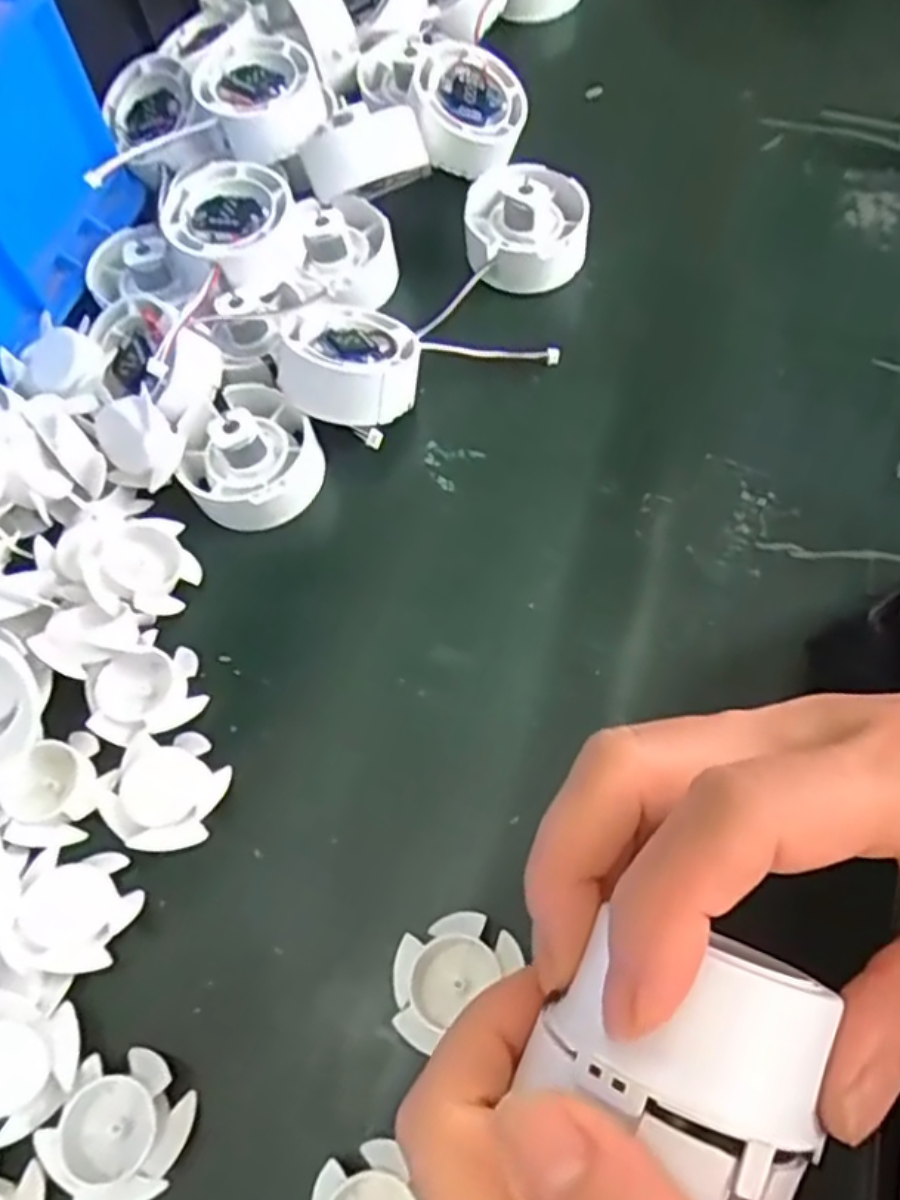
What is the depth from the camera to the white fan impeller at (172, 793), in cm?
29.4
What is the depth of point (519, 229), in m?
0.37
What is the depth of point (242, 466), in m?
0.32
